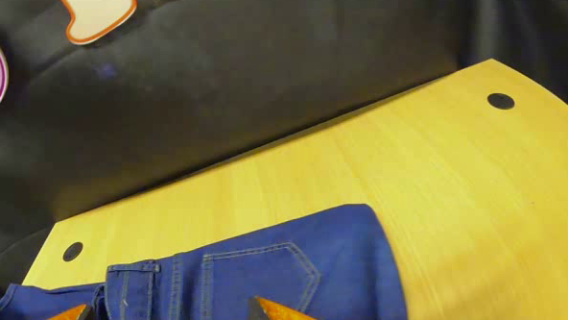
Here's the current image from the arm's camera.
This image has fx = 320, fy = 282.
1. Find the distance between pixel <4, 160> and pixel <96, 98>.
1. 28.2 cm
2. 56.6 cm
1
2. Which one is more distant from the lens: pixel <161, 23> or pixel <399, 139>?
1. pixel <399, 139>
2. pixel <161, 23>
1
3. I want to know how far pixel <288, 45> is from the camera.
1. 25.6 cm
2. 47.8 cm
2
